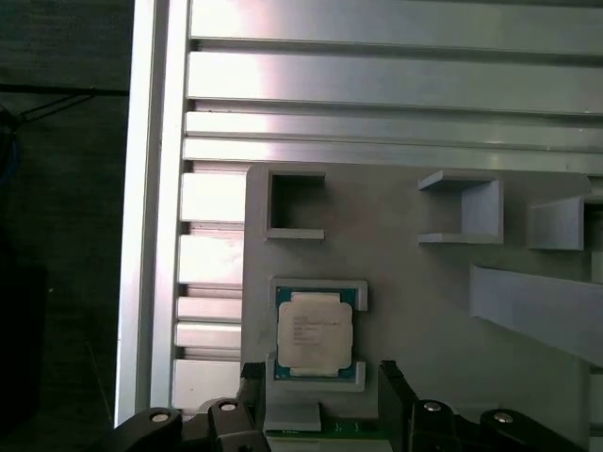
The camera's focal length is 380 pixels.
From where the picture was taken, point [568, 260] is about 23.1 centimeters away.
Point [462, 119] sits 24.1 centimeters from the camera.
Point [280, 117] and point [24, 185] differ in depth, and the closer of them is point [280, 117].
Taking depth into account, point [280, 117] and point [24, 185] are 116.3 centimeters apart.
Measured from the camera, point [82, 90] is 97.1 centimeters away.
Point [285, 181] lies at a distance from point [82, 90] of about 99.7 centimeters.
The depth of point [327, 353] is 21.5 centimeters.
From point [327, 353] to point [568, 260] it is 16.2 centimeters.
